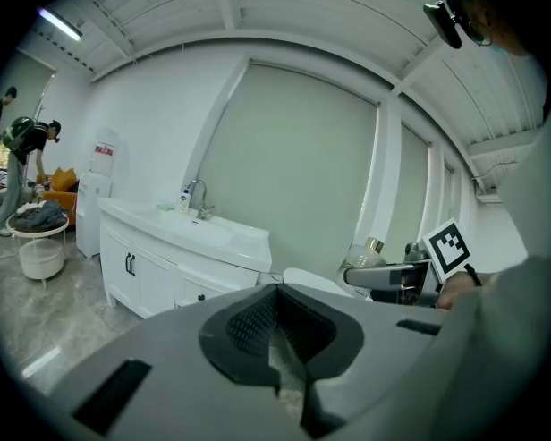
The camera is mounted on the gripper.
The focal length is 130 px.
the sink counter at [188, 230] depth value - 854 mm
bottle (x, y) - [367, 257]
